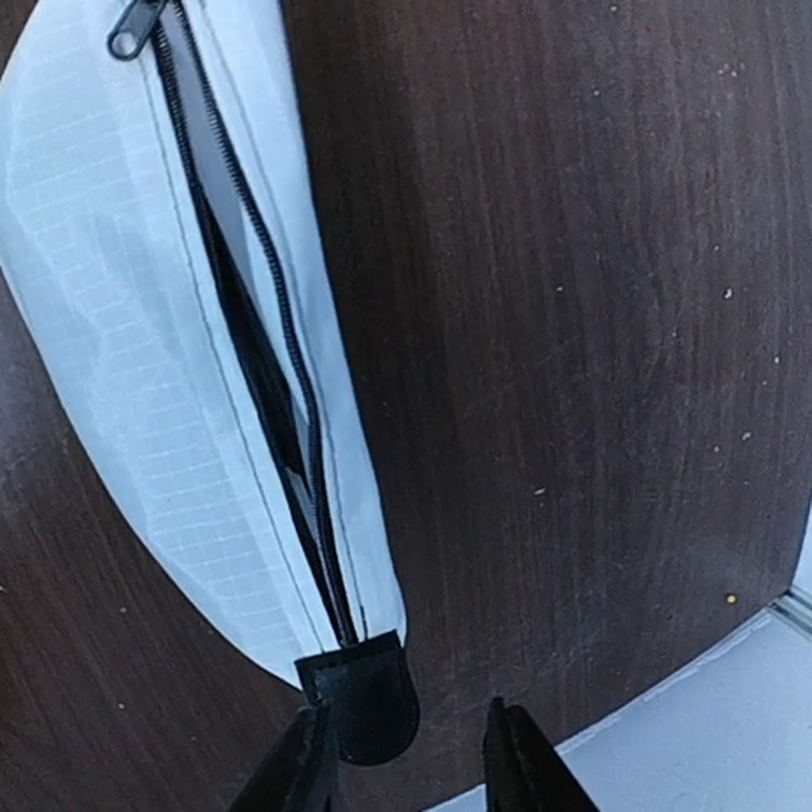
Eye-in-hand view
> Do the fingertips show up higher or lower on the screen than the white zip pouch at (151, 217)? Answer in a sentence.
The fingertips are lower in the camera image.
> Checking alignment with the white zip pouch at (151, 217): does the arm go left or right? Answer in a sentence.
The white zip pouch at (151, 217) lies to the gripper's left.
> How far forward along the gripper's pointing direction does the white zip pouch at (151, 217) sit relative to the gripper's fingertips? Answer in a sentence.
The remaining forward travel before the fingers are even with the white zip pouch at (151, 217) is 6 cm.
